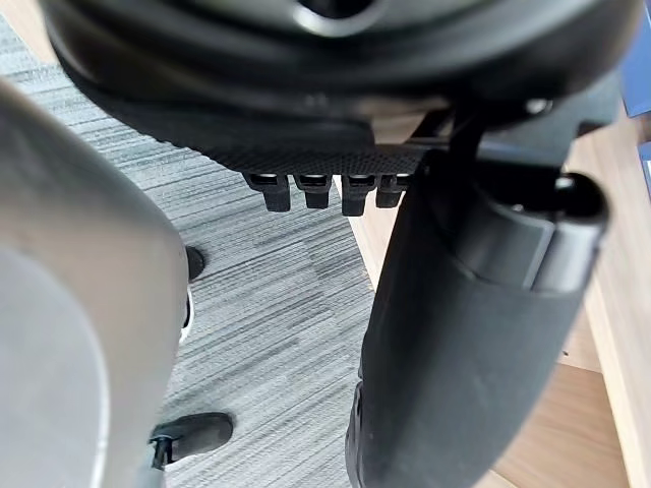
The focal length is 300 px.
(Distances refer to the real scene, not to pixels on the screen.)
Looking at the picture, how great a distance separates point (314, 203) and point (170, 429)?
22.60 inches

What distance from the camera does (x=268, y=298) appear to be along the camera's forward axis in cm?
62.3

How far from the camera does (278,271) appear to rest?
0.631 metres

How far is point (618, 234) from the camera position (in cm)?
29.0

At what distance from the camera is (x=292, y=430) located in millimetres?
641

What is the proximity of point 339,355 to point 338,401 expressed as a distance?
10.2cm

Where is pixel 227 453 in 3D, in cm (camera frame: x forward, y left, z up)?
(59.2, 21.9, -38.3)

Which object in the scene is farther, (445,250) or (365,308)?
(365,308)

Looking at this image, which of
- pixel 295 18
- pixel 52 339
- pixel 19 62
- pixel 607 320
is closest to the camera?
pixel 295 18

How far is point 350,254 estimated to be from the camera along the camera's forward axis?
0.692 metres

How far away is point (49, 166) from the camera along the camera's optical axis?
84 millimetres

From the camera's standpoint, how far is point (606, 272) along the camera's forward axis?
28.8 cm

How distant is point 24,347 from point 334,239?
60.3 centimetres

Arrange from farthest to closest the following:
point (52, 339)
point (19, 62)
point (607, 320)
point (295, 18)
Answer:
point (19, 62) → point (607, 320) → point (52, 339) → point (295, 18)

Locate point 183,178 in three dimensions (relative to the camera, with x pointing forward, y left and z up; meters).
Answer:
(0.563, 0.288, 0.149)

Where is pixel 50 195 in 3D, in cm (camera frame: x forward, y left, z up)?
(8.4, 8.0, 1.7)

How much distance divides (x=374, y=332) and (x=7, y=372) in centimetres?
10.3

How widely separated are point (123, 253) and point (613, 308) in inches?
15.75

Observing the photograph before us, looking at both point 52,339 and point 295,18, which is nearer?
point 295,18

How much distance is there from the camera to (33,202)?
0.079 m

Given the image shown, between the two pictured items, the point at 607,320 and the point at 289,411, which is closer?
the point at 607,320

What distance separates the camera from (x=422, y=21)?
0.037 m

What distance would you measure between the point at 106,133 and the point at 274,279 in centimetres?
38.3
